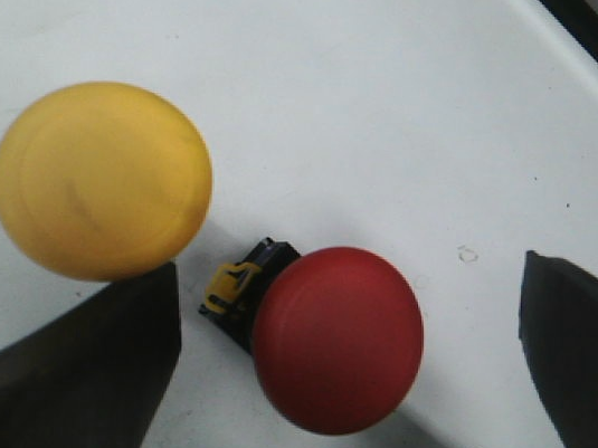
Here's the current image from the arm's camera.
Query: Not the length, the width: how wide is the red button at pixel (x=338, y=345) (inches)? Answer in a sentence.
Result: Side to side, the width of the red button at pixel (x=338, y=345) is about 1.5 inches.
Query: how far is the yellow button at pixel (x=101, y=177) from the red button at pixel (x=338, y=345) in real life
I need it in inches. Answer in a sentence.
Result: The distance of the red button at pixel (x=338, y=345) from the yellow button at pixel (x=101, y=177) is about 2.3 inches.
